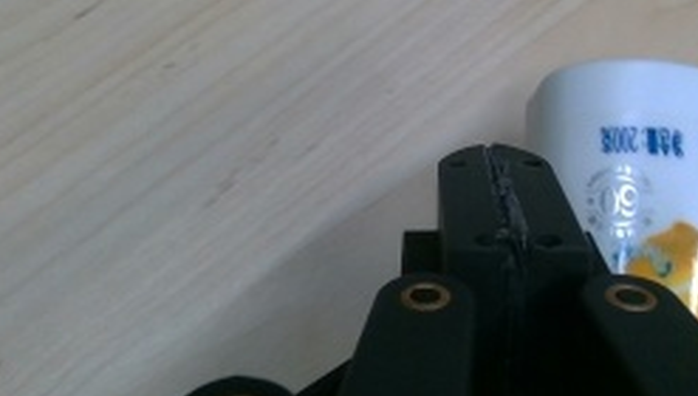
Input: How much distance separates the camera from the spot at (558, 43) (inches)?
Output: 5.7 inches
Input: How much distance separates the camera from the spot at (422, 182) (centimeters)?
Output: 13.6 centimeters
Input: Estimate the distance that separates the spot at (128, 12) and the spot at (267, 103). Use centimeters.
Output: 4.3 centimeters
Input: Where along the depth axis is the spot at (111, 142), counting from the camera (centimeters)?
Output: 14.4 centimeters
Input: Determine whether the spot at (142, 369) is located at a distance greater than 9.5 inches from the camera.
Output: no
